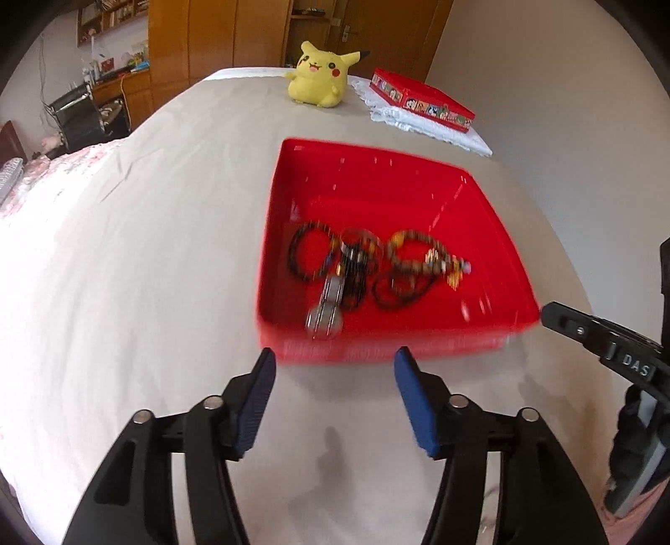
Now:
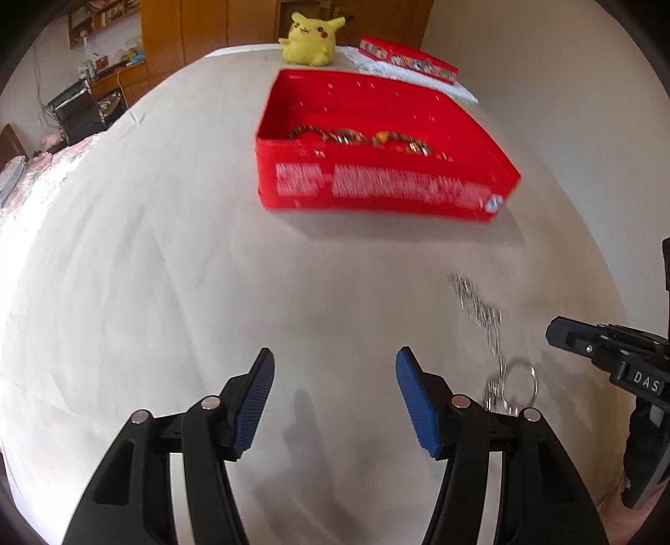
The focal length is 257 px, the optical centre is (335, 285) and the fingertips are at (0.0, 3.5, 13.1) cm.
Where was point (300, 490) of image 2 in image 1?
out of view
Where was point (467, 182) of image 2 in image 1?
[484, 330]
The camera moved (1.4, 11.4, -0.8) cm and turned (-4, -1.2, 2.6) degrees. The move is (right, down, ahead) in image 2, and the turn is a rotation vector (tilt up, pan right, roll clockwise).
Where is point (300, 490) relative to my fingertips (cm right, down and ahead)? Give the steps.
In image 1: out of view, so can't triangulate
Depth ≈ 11.4 cm
Right of the camera ≈ -2.0 cm
Down from the camera ≈ 12.0 cm
From the fingertips = (right, down, depth) − fingertips = (-2.0, 12.0, 11.4) − (0.0, 3.5, 13.1) = (-2.0, 8.5, -1.7) cm
Would the fingertips close on that exact spot? no
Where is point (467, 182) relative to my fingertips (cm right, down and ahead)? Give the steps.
In image 1: (484, 330)
Lens distortion: too large to triangulate
Depth ≈ 19.2 cm
Right of the camera ≈ 11.6 cm
Down from the camera ≈ -9.1 cm
From the fingertips = (right, down, depth) − fingertips = (11.6, -9.1, 19.2) − (0.0, 3.5, 13.1) = (11.6, -12.6, 6.1) cm
Would the fingertips close on that exact spot? no
